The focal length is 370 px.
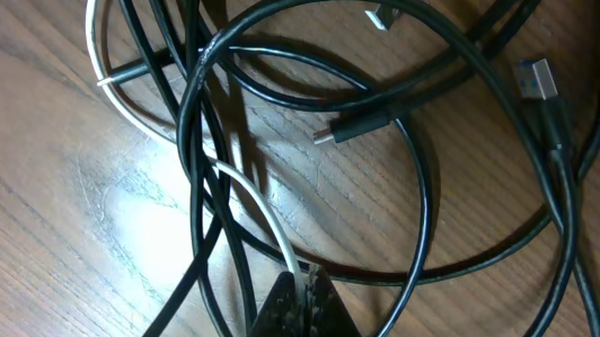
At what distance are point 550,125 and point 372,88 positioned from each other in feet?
0.206

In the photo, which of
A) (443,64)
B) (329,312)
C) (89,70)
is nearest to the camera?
(329,312)

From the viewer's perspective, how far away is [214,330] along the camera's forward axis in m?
0.188

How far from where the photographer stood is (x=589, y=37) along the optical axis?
12.5cm

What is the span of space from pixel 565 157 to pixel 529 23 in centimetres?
4.8

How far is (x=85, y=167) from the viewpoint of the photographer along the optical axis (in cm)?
17.1

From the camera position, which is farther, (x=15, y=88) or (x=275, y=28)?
(x=15, y=88)

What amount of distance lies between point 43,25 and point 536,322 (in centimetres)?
24.3

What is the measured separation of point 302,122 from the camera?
0.149 m

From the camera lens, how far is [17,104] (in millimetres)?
167

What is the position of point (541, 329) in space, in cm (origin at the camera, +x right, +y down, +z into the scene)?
(10.1, 6.7, 15.2)

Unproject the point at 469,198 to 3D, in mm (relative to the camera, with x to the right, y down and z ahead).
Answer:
(68, 12, 147)

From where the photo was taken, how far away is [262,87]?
5.60 inches

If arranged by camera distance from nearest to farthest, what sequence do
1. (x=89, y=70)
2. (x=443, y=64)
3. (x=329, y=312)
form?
(x=329, y=312) < (x=443, y=64) < (x=89, y=70)

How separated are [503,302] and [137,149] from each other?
176 mm

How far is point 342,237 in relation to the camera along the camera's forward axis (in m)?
0.161

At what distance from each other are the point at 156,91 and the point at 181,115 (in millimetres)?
30

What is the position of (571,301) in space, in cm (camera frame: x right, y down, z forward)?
(11.4, 5.6, 15.3)

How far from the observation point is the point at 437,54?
134 millimetres

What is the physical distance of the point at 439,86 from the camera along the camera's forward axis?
135mm

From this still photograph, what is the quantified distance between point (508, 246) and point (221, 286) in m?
0.130

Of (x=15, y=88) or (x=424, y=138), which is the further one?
(x=15, y=88)

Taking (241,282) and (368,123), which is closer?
(368,123)
